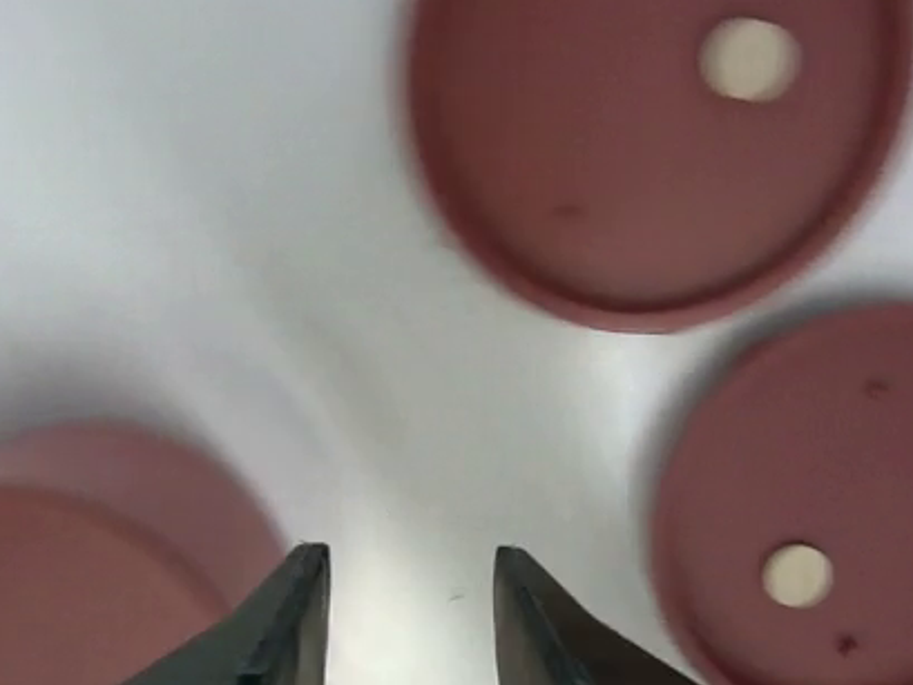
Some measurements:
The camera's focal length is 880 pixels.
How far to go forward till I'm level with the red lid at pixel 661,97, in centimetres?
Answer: 15.9 centimeters
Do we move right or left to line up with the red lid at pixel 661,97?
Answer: Right
